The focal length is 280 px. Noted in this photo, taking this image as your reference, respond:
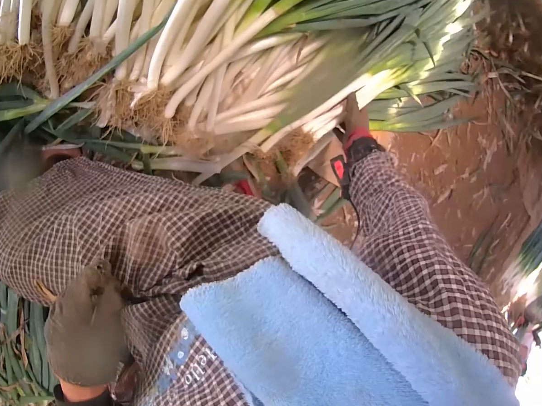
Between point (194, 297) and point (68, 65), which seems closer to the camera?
point (194, 297)

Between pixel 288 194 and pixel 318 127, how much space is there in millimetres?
261

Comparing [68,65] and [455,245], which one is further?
[455,245]

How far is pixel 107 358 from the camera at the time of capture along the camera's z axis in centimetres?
19.3

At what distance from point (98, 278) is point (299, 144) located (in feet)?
1.545

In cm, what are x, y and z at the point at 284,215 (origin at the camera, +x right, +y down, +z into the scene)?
(0.8, 0.7, 16.5)

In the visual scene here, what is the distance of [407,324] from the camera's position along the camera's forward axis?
9.9cm

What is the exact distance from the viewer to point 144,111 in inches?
15.48

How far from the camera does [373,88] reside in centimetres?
57.2

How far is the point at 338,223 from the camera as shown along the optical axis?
91.7 centimetres

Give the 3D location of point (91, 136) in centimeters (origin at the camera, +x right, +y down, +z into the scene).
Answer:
(-41.8, -16.6, 54.8)

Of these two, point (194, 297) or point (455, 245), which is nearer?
point (194, 297)

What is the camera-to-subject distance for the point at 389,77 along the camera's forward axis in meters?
0.578

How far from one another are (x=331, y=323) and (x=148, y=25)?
0.413m

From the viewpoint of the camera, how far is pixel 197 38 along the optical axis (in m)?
0.320

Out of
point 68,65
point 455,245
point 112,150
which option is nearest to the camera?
point 68,65

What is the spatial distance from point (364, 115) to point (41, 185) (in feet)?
2.158

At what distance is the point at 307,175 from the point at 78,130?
2.028ft

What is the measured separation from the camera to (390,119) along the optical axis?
0.757 meters

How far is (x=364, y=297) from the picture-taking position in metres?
0.114

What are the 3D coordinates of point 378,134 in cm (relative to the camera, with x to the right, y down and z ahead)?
(33.8, -21.1, 80.4)

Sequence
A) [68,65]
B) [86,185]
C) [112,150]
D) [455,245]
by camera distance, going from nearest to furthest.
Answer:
[68,65] < [86,185] < [112,150] < [455,245]

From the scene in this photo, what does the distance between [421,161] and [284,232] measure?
94.5 centimetres
